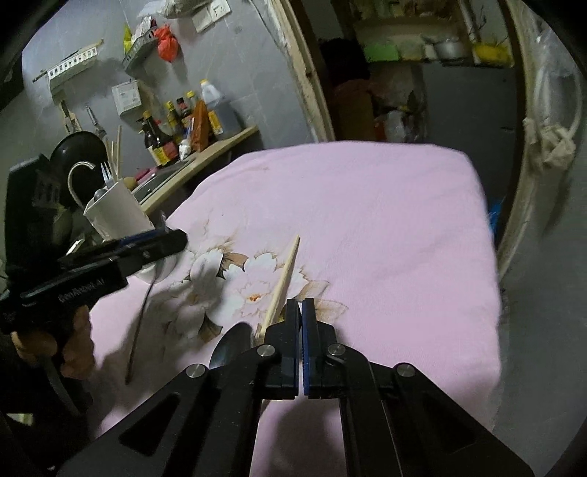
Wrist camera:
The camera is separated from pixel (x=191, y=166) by 58.7 cm.
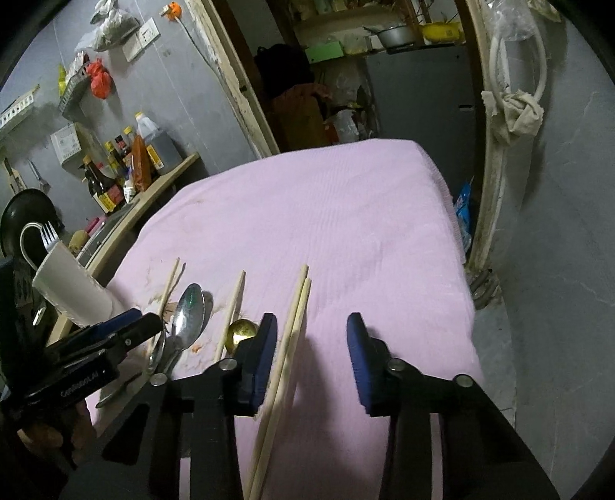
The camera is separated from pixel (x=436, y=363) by 10.6 cm.
